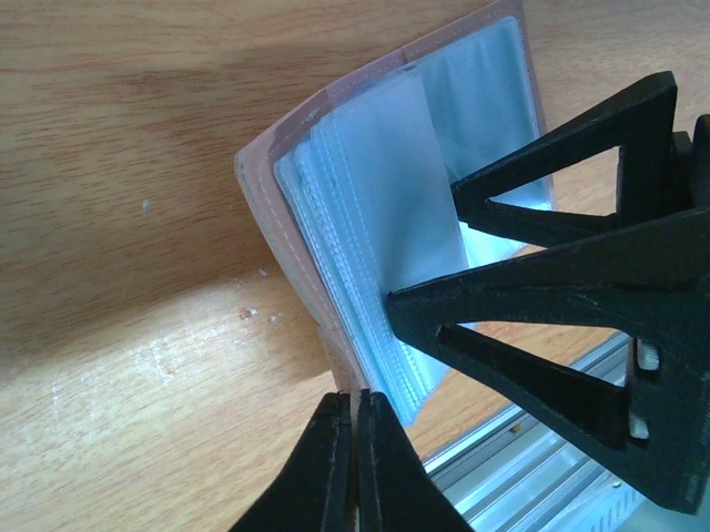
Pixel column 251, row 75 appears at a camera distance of 12.8 centimeters.
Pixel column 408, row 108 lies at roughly 13.8 centimeters from the camera.
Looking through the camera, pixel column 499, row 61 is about 17.4 centimeters away.
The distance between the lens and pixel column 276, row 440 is 15.8 centimeters.
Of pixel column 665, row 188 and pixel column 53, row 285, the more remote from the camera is pixel column 665, row 188.
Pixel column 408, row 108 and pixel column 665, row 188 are 8.6 centimeters apart.
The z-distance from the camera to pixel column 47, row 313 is 11.3 centimeters.
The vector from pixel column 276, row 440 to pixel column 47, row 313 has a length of 8.6 centimeters.
